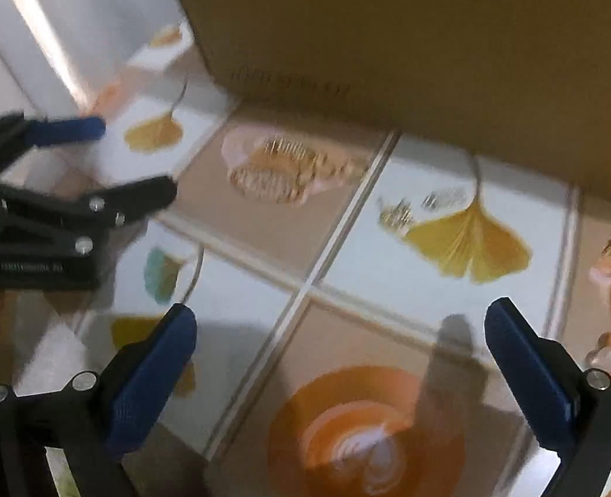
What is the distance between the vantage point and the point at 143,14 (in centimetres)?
105.4

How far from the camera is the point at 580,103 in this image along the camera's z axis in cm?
10.6

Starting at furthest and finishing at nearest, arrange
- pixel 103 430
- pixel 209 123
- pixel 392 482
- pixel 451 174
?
1. pixel 209 123
2. pixel 451 174
3. pixel 392 482
4. pixel 103 430

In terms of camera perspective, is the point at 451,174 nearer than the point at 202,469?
No

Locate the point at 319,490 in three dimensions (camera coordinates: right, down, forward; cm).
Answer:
(0.3, 8.6, 10.6)

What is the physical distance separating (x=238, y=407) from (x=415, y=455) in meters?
0.066

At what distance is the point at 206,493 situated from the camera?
111 millimetres

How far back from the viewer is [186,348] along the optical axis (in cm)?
10.9

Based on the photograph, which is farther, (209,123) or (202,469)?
(209,123)

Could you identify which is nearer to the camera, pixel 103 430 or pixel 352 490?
pixel 103 430

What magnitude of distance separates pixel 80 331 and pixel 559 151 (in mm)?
249

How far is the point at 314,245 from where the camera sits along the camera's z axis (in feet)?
0.496

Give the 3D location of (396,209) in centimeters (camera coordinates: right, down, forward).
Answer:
(3.9, -1.7, 15.1)

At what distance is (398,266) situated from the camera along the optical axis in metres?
0.139

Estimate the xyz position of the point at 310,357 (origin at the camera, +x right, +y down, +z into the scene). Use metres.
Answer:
(0.001, 0.041, 0.130)

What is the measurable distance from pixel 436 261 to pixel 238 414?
3.85 inches

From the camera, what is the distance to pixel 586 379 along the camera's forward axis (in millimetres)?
60

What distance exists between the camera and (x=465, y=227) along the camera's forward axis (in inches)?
5.53

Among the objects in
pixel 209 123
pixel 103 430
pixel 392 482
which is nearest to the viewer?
pixel 103 430

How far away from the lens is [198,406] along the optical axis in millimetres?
128

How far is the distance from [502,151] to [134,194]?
6.77 inches

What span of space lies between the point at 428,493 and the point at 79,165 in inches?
10.60

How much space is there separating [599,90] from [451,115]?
0.238 feet
